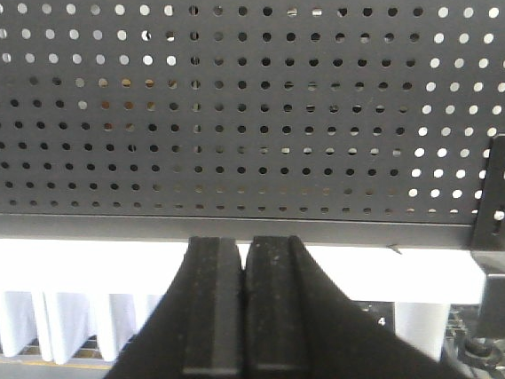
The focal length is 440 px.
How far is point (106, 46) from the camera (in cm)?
29.5
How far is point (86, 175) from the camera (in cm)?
32.8
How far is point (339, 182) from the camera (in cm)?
32.2
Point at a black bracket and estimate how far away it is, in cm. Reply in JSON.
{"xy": [501, 310], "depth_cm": 31.2}
